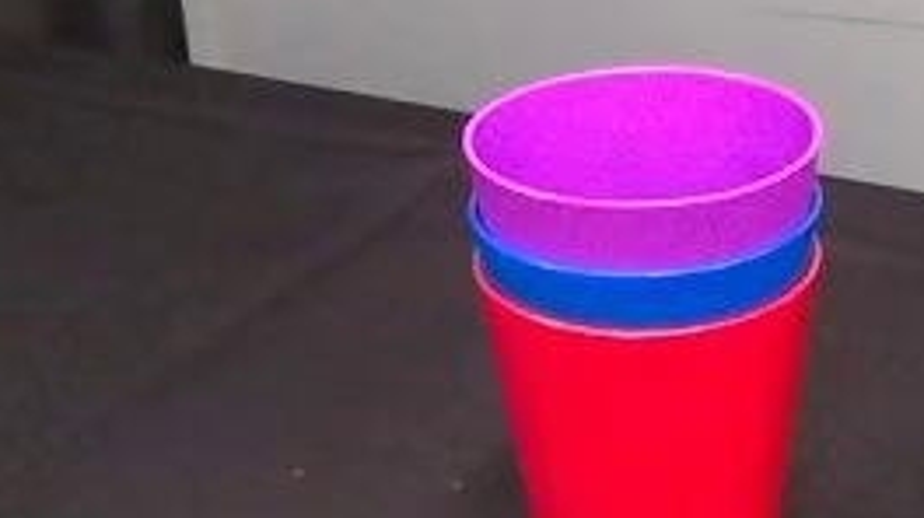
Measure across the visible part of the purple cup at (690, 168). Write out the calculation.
Physical span ≈ 6.1 cm
Edges: (474, 168), (813, 168)
Span in pixels = 813 - 474 = 339 px
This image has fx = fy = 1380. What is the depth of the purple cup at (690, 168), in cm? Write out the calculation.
Distance from the camera = focal length × physical span / span in pixels = 1380 × 6.1 / 339 = 24.8 cm
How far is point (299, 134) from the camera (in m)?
0.532
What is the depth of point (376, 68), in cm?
94.1
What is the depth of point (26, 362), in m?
0.388
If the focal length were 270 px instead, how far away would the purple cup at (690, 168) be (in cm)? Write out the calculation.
Distance from the camera = focal length × physical span / span in pixels = 270 × 6.1 / 339 = 4.9 cm
